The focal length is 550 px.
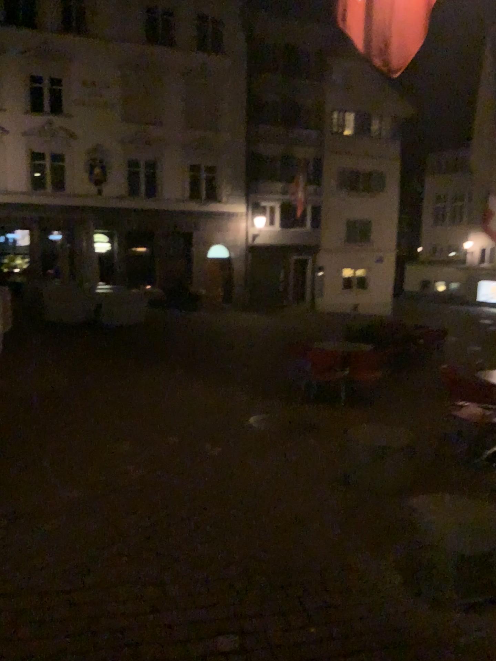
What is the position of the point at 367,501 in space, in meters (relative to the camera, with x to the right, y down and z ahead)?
(0.84, 1.24, 3.86)

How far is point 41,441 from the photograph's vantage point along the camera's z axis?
4.63 metres

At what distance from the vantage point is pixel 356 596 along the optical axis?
273 cm

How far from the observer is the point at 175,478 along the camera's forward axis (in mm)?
4113

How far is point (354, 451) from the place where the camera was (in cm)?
493

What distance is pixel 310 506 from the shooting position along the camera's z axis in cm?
378

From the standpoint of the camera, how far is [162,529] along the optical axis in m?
3.28

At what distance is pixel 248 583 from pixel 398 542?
1.01 metres

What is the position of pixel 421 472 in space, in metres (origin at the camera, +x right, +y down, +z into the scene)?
(1.36, 1.17, 4.33)

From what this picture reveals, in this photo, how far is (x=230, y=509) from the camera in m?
3.64

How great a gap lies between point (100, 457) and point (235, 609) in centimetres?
216

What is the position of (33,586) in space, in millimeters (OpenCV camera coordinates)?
(-1012, 1247, 2629)

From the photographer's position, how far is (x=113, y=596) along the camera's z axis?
2.60 metres

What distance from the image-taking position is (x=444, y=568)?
2.70 metres
